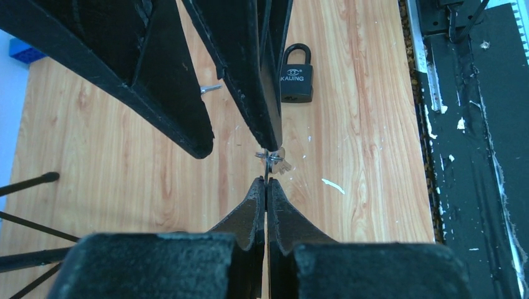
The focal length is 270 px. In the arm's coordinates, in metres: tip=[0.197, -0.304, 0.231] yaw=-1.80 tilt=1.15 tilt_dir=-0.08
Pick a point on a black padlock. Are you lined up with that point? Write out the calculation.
Black padlock: at (296, 73)
Where the gripper would land if it went straight down: (317, 202)
Error right in the picture ~ -0.020 m
Error up in the picture ~ 0.173 m
Picture right, in the arm's axes = (cos(yaw), sin(yaw)) = (cos(-1.80), sin(-1.80)) = (-0.227, -0.974)
Picture up, in the arm's axes = (-sin(yaw), cos(yaw)) = (0.974, -0.227)
Move = error right * picture right + error up * picture up = -0.020 * (-0.227, -0.974) + 0.173 * (0.974, -0.227) = (0.173, -0.020) m
Goal = tip + move = (0.197, -0.304) + (0.173, -0.020) = (0.370, -0.324) m
Distance to move = sqrt(0.173**2 + (-0.020)**2) = 0.174 m
Lined up (within 0.02 m)? 0.174 >= 0.02, so no
